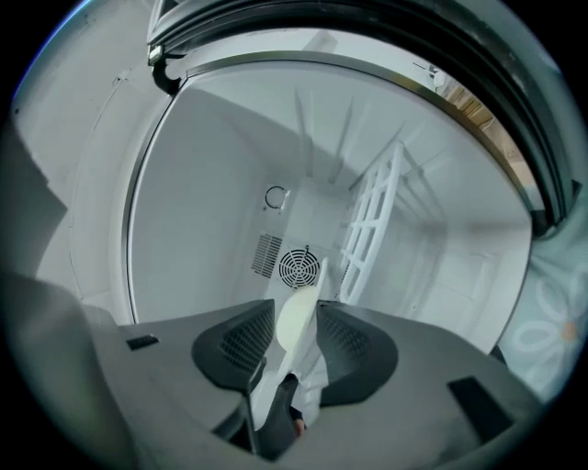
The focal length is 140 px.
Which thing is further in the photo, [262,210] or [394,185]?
[262,210]

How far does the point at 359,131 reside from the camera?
95 mm

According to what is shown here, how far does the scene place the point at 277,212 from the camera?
272mm

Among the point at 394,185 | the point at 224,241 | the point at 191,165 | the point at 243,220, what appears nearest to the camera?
the point at 394,185

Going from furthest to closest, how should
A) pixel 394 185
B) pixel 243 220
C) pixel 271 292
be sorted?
1. pixel 271 292
2. pixel 243 220
3. pixel 394 185

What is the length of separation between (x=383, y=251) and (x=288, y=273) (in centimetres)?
19.4

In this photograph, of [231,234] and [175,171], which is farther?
[231,234]

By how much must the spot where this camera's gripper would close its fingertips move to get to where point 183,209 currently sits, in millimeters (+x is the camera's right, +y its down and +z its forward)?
(-113, -78, 18)

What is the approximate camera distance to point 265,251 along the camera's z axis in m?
0.279

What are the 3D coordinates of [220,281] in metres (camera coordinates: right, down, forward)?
(-0.140, 0.092, 0.236)

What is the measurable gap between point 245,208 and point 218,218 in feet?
0.221

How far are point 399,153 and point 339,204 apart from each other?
0.549ft

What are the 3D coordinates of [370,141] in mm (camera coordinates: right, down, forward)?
(67, -81, 101)

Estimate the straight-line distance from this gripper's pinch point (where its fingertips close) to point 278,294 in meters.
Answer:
0.192

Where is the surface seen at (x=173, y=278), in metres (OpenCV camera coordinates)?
(-0.148, 0.056, 0.131)

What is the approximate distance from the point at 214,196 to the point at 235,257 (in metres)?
0.144

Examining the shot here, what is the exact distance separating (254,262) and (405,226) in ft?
1.059

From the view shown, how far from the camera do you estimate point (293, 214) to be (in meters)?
0.268

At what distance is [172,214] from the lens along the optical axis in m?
0.113

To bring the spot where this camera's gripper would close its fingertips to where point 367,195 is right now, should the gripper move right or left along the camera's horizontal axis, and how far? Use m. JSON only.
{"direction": "right", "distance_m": 0.086}

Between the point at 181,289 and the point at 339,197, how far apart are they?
296 mm

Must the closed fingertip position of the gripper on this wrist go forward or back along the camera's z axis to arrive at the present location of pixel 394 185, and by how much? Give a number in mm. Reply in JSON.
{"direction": "back", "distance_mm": 18}

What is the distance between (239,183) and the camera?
19.9cm

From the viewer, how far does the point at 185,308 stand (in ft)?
0.514

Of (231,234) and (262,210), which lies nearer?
(231,234)

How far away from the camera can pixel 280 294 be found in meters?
0.279

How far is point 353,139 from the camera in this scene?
0.107 meters
